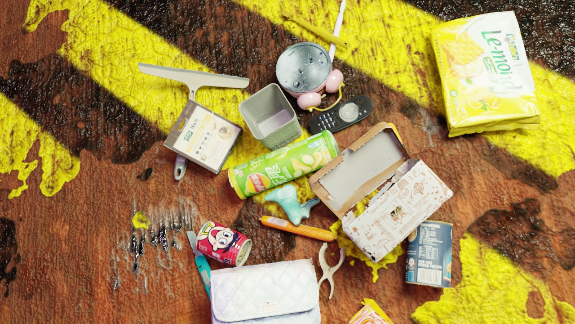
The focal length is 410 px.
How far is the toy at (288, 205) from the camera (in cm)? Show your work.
Endpoints: (274, 189), (308, 217)
Actual span: about 8.8 cm
Span in pixels = sqrt((308 - 274)^2 + (217 - 189)^2) = 44 px
Depth = focal length * actual span / span in pixels = 410 * 8.8 / 44 = 82.0 cm
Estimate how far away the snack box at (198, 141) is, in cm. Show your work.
Endpoints: (175, 121), (231, 152)
Actual span: about 13.3 cm
Span in pixels = sqrt((231 - 175)^2 + (152 - 121)^2) = 64 px
Depth = focal length * actual span / span in pixels = 410 * 13.3 / 64 = 85.2 cm
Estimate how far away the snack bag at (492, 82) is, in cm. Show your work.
Endpoints: (475, 15), (496, 130)
Actual span: about 22.3 cm
Span in pixels = sqrt((496 - 475)^2 + (130 - 15)^2) = 117 px
Depth = focal length * actual span / span in pixels = 410 * 22.3 / 117 = 78.1 cm
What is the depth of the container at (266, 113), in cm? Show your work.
Endpoints: (254, 93), (287, 144)
Actual span: about 12.3 cm
Span in pixels = sqrt((287 - 254)^2 + (144 - 93)^2) = 61 px
Depth = focal length * actual span / span in pixels = 410 * 12.3 / 61 = 82.7 cm
